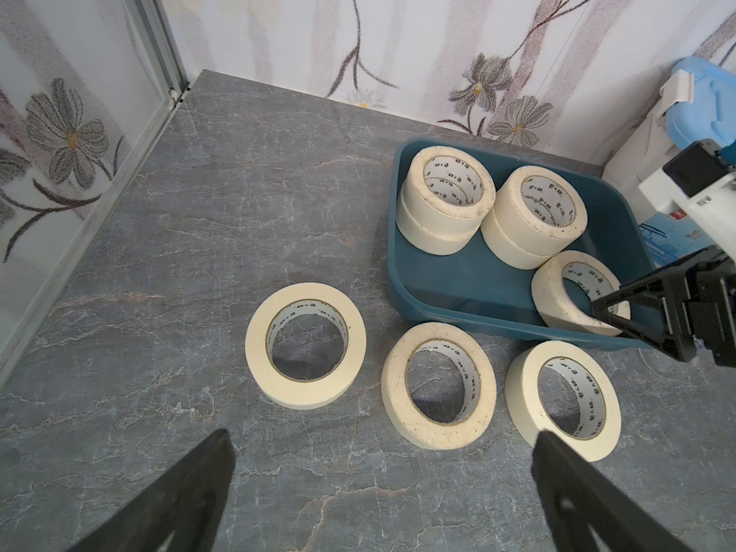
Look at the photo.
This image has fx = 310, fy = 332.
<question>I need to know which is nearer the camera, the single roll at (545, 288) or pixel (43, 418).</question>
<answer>Pixel (43, 418)</answer>
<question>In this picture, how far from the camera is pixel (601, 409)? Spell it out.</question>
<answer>Three hundred twenty-nine millimetres</answer>
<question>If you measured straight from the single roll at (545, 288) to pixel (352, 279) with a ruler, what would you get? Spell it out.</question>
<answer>Two hundred forty-nine millimetres</answer>
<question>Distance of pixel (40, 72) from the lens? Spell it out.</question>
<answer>Three hundred thirty-six millimetres</answer>
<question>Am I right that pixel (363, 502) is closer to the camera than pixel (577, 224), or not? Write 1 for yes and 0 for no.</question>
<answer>1</answer>
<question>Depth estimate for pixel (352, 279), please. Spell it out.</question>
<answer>Three hundred eighty-six millimetres</answer>
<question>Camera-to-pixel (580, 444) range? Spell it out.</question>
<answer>Three hundred three millimetres</answer>
